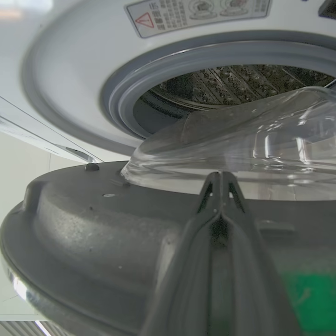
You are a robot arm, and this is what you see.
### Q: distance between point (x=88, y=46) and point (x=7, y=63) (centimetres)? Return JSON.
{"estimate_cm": 5.6}

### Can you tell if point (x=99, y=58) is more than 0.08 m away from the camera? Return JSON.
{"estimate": true}

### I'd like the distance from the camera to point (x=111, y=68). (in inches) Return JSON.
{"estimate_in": 7.5}

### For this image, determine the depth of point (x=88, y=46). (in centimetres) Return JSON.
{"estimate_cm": 16.2}

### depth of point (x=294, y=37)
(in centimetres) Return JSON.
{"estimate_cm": 13.8}

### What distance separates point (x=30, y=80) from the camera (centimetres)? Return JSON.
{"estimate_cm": 20.1}

